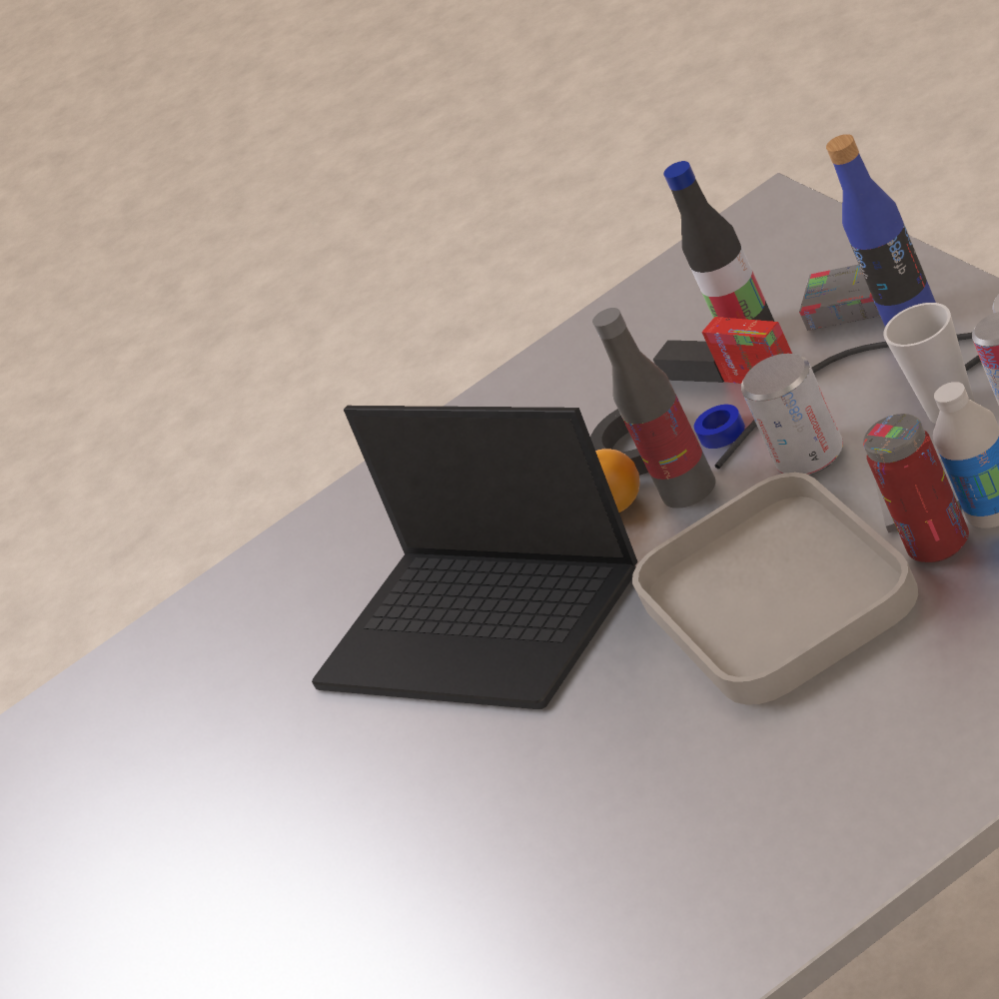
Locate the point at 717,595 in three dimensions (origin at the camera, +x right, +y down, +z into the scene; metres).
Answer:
(0.217, 0.096, 2.974)

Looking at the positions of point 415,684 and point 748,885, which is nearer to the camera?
point 748,885

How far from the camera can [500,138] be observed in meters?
5.571

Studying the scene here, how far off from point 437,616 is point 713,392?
408mm

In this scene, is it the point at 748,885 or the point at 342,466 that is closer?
the point at 748,885

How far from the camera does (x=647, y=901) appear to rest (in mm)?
2671

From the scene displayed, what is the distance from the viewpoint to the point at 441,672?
304.8 cm

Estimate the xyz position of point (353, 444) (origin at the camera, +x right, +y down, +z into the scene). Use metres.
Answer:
(-0.241, -0.091, 4.933)

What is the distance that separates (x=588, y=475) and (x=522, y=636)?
17.8 cm

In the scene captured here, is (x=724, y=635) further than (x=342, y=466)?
No

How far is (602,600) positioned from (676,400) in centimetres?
22.3

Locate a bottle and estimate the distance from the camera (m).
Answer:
[877,235], 3.129 m

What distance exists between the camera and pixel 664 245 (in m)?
5.021

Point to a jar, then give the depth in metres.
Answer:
(915, 488), 2.821 metres

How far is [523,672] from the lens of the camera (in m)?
2.991

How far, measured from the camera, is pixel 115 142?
247.20 inches

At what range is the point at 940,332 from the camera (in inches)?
117.15

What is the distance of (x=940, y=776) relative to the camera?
2.642 meters

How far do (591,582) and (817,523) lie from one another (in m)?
0.240
